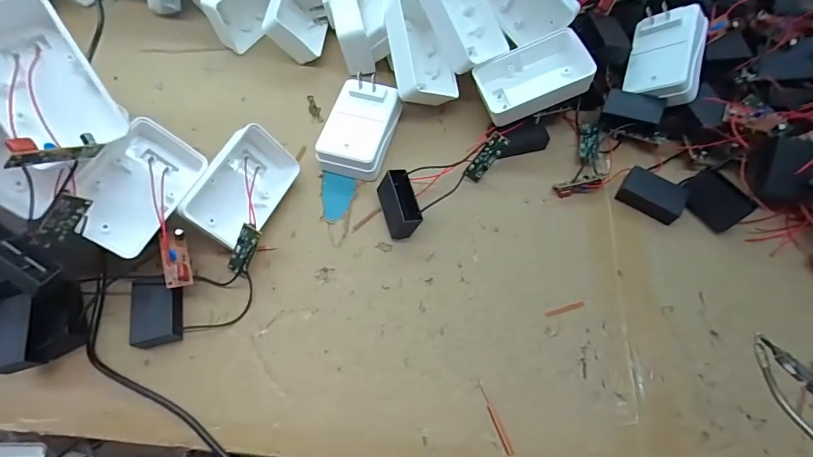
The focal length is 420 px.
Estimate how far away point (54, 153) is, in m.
0.225
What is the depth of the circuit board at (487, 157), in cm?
35.2
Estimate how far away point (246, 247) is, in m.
0.308
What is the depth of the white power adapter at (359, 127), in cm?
36.9
